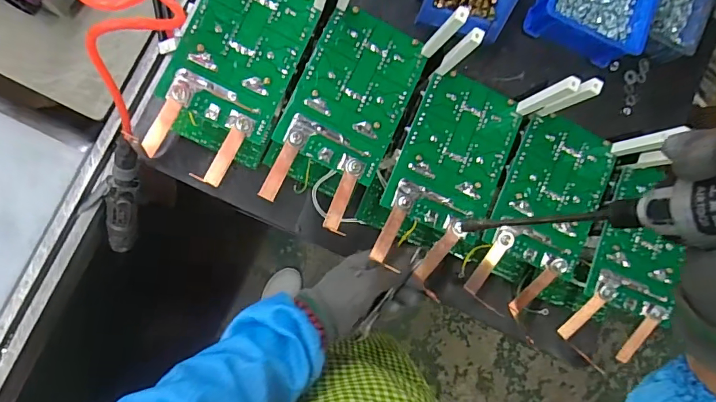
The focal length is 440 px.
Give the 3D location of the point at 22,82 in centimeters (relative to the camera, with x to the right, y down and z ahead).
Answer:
(-41.3, -14.6, 52.0)

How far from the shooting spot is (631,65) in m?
0.69

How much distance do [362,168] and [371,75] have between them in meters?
0.10

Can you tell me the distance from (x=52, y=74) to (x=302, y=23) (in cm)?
32.8

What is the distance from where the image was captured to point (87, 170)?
0.53 meters

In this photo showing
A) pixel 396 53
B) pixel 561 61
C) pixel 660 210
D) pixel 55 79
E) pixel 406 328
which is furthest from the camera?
pixel 406 328

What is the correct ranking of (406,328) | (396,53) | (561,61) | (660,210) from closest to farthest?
(660,210), (396,53), (561,61), (406,328)

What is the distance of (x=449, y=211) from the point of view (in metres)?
0.48

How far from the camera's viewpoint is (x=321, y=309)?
1.447ft

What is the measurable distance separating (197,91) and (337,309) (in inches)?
10.08

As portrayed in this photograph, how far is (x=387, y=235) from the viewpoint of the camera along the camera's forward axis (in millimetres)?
456

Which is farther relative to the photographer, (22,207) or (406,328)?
(406,328)

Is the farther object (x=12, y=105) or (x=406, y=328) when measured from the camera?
(x=406, y=328)

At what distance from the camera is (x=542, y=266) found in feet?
1.62

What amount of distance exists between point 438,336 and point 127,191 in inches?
41.77

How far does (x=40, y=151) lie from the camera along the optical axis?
53.4 cm

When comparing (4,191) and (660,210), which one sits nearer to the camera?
(660,210)

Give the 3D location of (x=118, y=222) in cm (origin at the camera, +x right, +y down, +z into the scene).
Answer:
(-30.5, 2.7, 54.5)

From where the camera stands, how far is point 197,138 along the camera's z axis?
1.682ft

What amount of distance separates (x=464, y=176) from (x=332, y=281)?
0.18 m

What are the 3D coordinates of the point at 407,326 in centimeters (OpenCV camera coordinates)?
(14.5, 37.3, 131.7)

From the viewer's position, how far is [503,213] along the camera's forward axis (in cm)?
48.6

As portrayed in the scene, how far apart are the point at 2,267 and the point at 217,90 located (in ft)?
1.15
